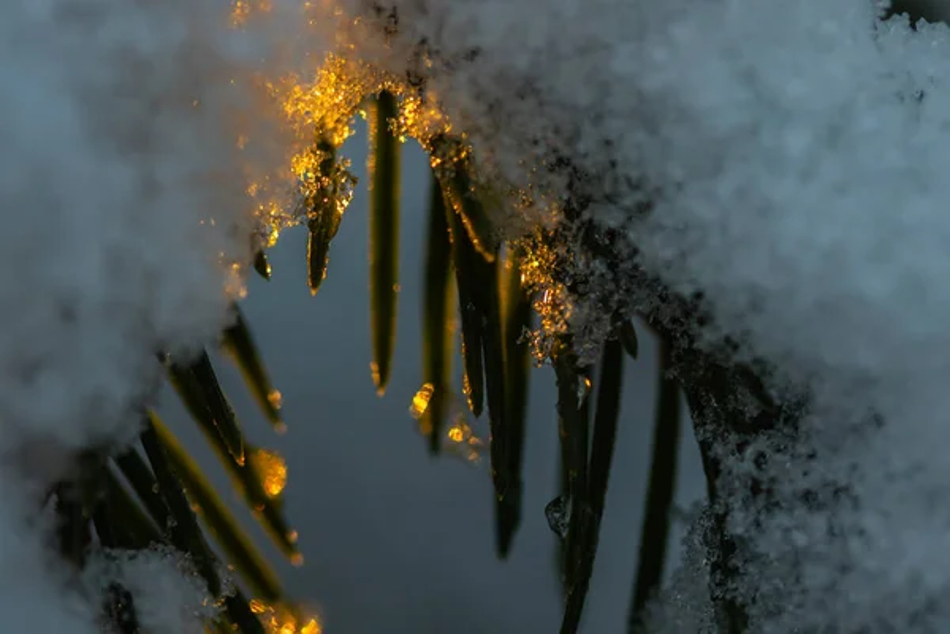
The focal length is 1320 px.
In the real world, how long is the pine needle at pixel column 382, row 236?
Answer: 0.7 inches
